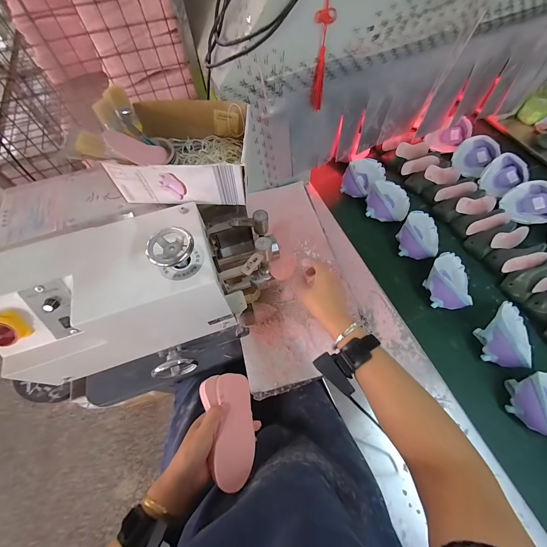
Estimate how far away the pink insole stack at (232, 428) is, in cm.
41.9
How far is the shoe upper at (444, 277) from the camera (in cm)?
67.8
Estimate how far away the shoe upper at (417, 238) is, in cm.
75.2
